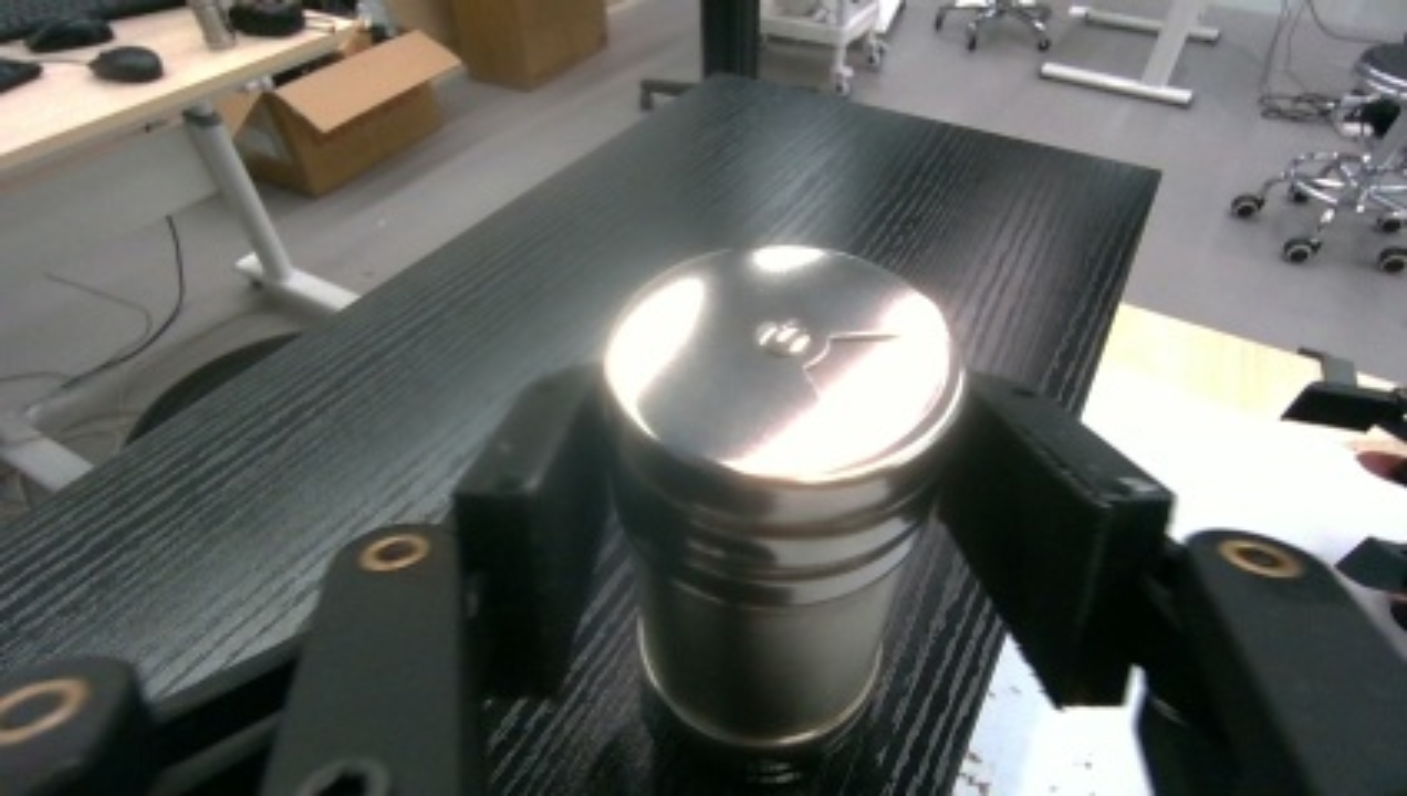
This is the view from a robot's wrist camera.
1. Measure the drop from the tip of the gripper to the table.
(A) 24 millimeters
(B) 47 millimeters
B
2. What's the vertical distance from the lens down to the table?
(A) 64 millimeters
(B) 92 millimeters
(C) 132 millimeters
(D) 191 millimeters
C
